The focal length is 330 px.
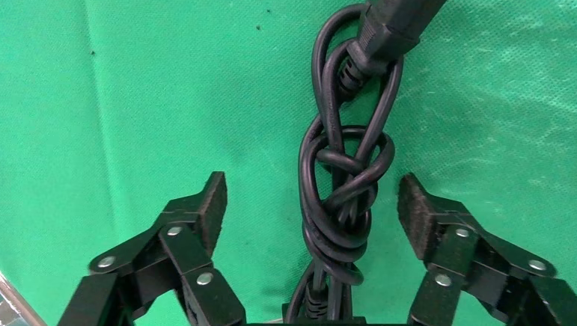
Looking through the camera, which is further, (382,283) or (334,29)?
(382,283)

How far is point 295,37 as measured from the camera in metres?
0.151

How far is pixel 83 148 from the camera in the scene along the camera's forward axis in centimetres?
19.2

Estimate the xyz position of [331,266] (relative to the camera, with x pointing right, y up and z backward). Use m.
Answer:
(0.020, -0.047, -0.145)

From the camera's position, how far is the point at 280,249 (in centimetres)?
19.3

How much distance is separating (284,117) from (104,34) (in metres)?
0.101

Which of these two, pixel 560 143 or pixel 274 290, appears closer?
pixel 560 143

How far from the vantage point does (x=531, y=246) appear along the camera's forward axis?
0.542 feet

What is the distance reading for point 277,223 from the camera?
0.187 meters

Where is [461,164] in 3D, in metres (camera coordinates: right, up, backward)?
(0.085, -0.001, -0.158)

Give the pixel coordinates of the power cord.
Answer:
(342, 191)

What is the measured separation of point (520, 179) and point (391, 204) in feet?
0.203

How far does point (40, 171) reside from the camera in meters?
0.203

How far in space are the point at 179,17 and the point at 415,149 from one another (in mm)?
131

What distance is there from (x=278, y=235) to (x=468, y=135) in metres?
0.113

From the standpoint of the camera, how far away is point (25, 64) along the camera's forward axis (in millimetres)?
179

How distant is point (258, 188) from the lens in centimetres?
18.2
